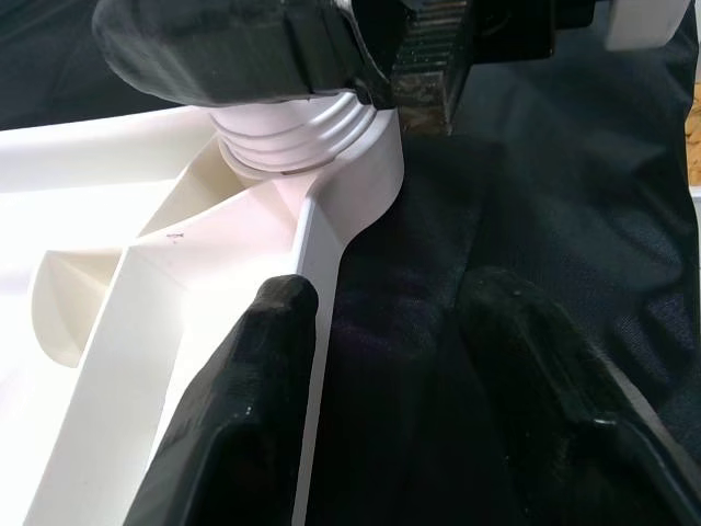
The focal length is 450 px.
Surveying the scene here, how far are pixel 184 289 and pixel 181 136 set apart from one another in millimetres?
56

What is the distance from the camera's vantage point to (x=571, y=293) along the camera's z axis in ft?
0.417

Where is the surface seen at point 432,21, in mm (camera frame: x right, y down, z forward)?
(14, -44, 80)

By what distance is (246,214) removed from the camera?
13.5cm

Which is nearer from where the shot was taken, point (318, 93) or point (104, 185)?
point (318, 93)

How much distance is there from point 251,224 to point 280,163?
0.088ft

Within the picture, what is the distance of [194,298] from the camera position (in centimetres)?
16.9

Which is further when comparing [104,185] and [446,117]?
[104,185]

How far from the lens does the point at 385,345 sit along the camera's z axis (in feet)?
0.426

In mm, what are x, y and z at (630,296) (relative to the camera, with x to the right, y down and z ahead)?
(76, 9, 122)

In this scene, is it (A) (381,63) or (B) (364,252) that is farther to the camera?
(B) (364,252)

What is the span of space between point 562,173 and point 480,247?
0.122 feet

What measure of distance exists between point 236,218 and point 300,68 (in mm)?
71

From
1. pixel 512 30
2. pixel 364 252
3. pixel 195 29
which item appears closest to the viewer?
pixel 195 29

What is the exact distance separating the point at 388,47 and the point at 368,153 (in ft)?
0.148

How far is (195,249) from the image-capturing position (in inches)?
5.98

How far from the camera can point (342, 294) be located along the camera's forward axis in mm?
141

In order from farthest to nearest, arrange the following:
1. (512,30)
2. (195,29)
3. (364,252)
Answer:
1. (364,252)
2. (512,30)
3. (195,29)

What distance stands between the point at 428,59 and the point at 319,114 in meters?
0.038

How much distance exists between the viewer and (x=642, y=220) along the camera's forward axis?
13.1 cm

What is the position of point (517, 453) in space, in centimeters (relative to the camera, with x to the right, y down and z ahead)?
(2.7, 3.1, 7.3)

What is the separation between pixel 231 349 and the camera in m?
0.071

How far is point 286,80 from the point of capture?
0.076 m
